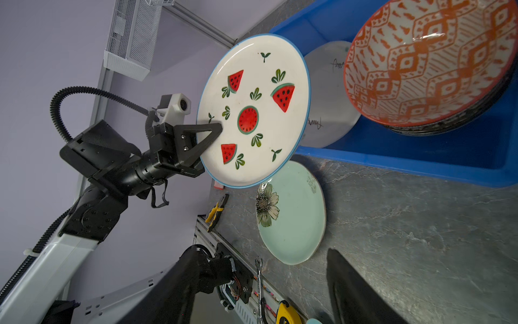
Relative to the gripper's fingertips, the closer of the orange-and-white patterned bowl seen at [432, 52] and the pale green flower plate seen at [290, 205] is the orange-and-white patterned bowl.
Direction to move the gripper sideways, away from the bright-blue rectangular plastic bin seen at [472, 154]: left.
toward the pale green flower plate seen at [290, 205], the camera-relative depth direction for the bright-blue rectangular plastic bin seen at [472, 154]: farther
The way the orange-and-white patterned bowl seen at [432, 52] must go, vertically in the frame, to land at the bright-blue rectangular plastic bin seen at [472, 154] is down.
